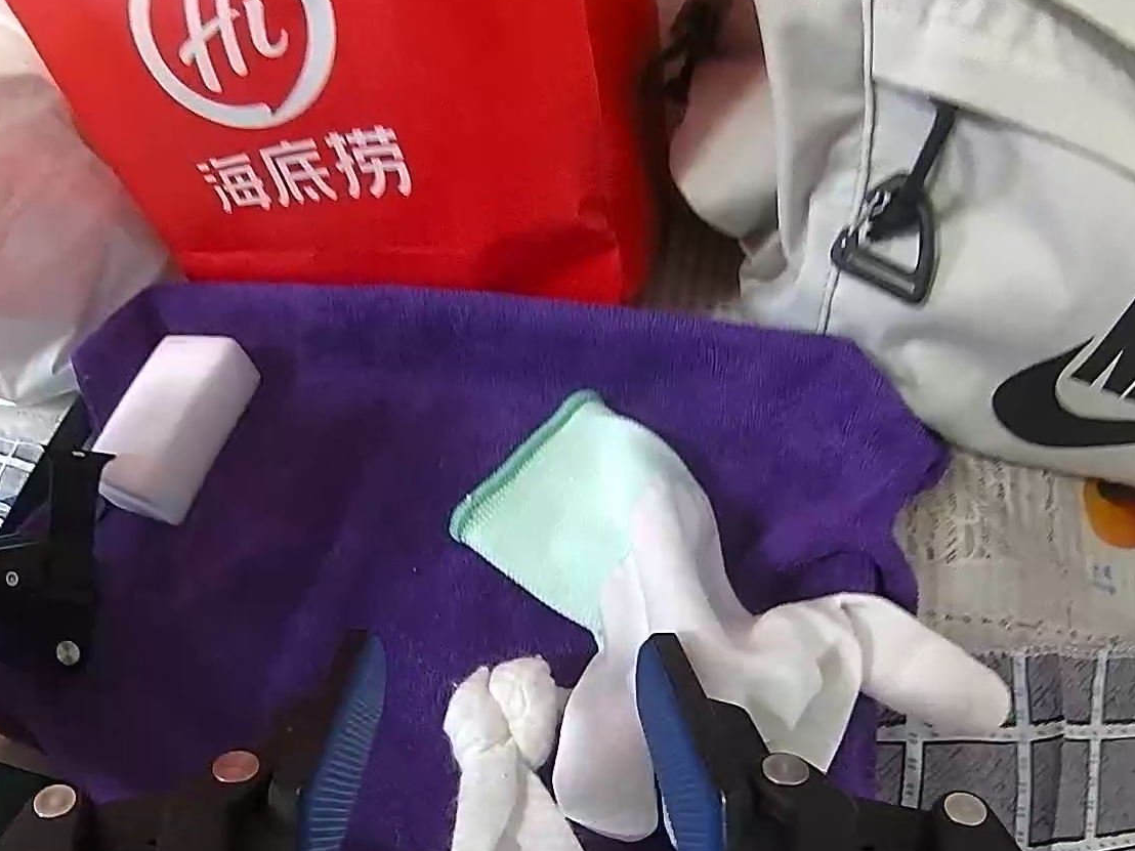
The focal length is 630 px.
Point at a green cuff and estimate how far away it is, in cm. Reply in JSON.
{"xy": [601, 527], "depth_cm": 18.2}
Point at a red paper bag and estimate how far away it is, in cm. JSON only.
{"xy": [345, 56], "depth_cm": 15.6}
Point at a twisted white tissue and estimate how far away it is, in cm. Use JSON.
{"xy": [509, 773], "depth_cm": 15.0}
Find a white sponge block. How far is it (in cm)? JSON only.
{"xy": [176, 420], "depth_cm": 23.1}
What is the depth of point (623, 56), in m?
0.17
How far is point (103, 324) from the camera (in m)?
0.27
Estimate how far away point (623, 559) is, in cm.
16.2
